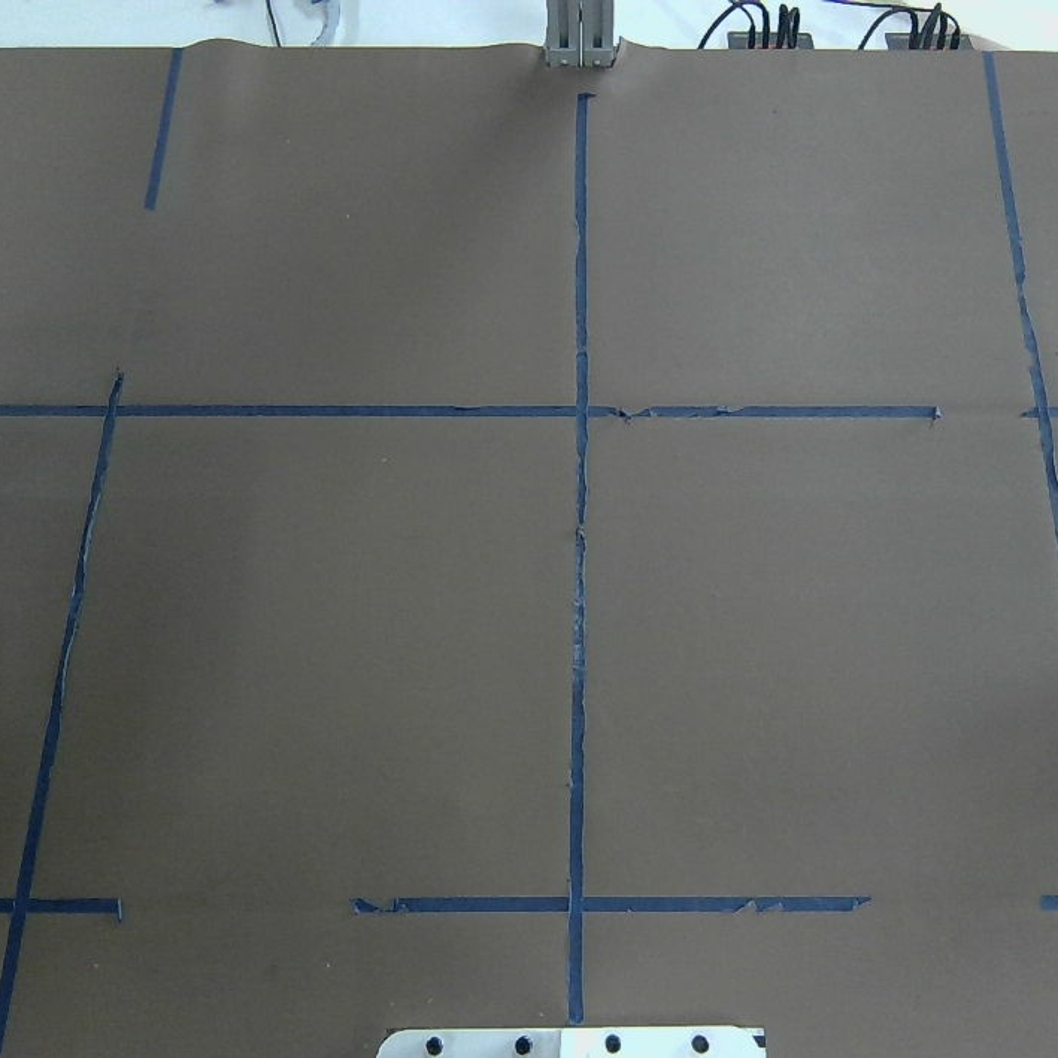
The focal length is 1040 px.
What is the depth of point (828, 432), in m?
0.892
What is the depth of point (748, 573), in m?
0.848
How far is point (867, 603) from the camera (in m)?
0.838
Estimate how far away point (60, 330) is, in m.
0.928
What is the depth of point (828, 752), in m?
0.794
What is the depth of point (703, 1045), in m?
0.710
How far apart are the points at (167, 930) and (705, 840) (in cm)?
39.6
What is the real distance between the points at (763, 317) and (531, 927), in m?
0.549
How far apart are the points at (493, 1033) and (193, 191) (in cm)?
77.9
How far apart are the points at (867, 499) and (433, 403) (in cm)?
38.0
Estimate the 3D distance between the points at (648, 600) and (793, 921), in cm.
26.4
